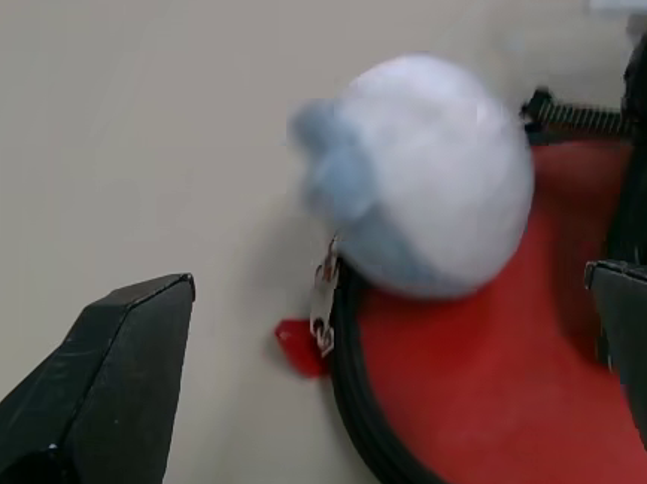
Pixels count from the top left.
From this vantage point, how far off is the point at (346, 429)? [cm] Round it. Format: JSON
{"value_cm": 19}
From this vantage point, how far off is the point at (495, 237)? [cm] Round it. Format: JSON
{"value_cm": 19}
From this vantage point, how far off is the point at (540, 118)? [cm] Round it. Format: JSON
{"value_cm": 24}
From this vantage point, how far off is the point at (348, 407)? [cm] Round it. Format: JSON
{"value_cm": 19}
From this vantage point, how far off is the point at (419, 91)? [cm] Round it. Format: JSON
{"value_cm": 17}
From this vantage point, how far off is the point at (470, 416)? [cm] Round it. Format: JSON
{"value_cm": 18}
